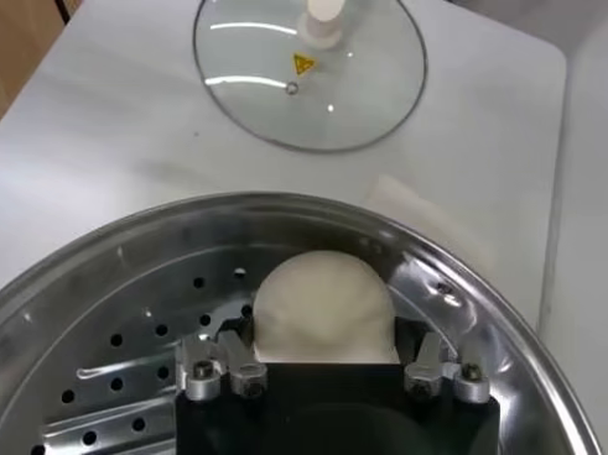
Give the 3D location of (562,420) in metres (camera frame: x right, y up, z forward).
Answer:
(0.115, -0.086, 0.179)

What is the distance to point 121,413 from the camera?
21.6cm

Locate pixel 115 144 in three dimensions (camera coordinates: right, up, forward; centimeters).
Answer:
(-19.6, 8.7, 42.7)

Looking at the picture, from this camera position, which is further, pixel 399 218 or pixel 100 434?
pixel 399 218

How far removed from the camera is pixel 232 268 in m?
0.246

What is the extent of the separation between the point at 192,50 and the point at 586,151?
0.480m

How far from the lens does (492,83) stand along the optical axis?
21.05 inches

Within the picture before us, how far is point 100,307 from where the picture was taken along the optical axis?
22.5 centimetres

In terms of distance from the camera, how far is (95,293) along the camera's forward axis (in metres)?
0.210

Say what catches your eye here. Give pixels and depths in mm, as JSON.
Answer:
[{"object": "steamer floor", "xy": [107, 370], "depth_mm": 222}]

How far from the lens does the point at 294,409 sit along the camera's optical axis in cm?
13.9

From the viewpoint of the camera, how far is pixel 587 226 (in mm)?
441

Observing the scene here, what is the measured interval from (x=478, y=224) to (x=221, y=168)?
0.294 meters

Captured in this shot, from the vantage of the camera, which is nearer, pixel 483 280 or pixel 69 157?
pixel 483 280

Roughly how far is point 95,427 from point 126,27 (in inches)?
17.31

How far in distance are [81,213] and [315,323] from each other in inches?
11.29

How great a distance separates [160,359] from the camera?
22.7 cm

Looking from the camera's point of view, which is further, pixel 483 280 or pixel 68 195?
pixel 68 195
